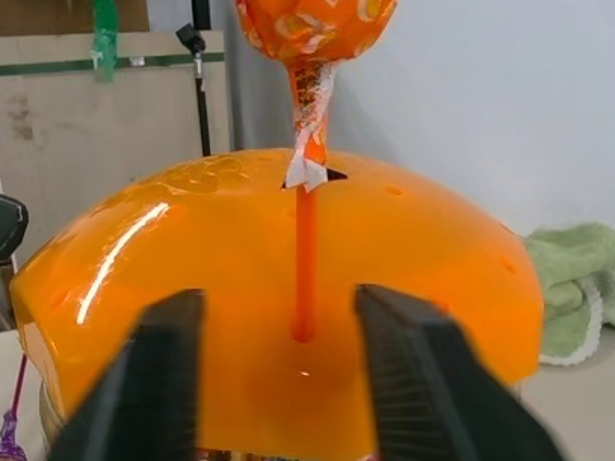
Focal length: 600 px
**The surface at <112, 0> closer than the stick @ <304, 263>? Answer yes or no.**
no

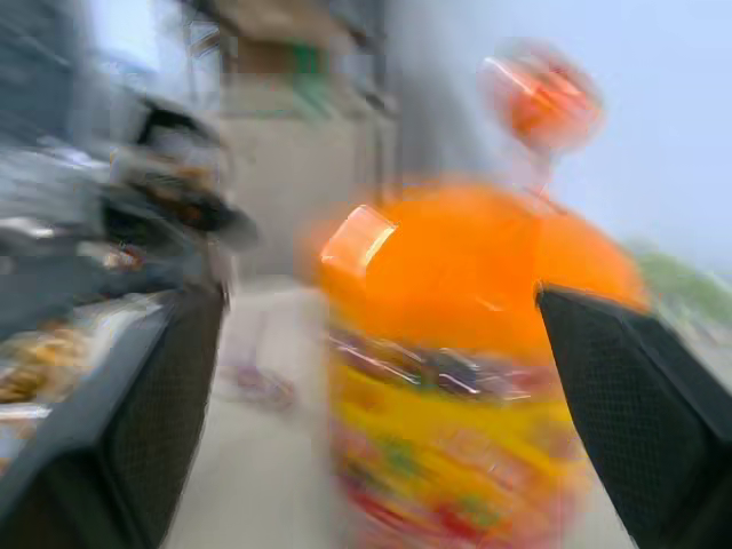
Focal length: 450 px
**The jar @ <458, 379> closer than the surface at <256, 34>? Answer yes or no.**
yes

